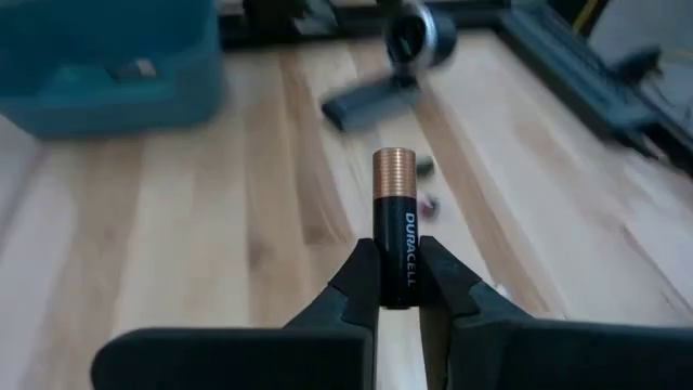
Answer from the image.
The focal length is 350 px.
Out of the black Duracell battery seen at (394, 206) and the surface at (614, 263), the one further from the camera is the surface at (614, 263).
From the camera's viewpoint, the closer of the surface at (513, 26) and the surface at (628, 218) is the surface at (628, 218).
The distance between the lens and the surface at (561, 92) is 38.8 centimetres.
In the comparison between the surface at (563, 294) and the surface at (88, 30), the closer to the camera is the surface at (563, 294).
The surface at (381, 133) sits 35.0 centimetres from the camera.
